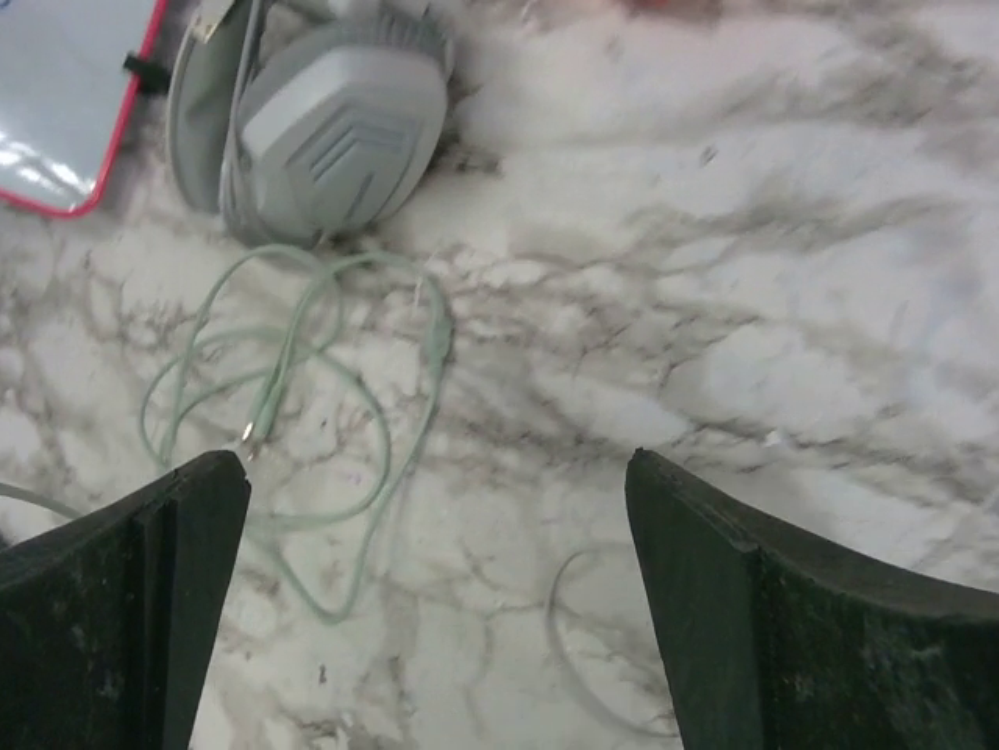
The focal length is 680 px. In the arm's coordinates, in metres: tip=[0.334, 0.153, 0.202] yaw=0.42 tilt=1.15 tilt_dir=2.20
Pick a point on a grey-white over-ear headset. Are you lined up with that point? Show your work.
Grey-white over-ear headset: at (303, 136)
Going straight down, the gripper lands at: (617, 501)
Error right in the picture: about -0.112 m
Error up in the picture: about 0.163 m
Picture right, in the arm's axes = (cos(yaw), sin(yaw)) = (cos(0.42), sin(0.42)) = (0.913, 0.408)
Picture up, in the arm's axes = (-sin(yaw), cos(yaw)) = (-0.408, 0.913)
Move = error right * picture right + error up * picture up = -0.112 * (0.913, 0.408) + 0.163 * (-0.408, 0.913) = (-0.169, 0.103) m
Target = tip + move = (0.334, 0.153) + (-0.169, 0.103) = (0.165, 0.256) m
Distance to move = sqrt((-0.169)^2 + 0.103^2) = 0.198 m
Lined up (within 0.02 m)? 0.198 >= 0.02, so no
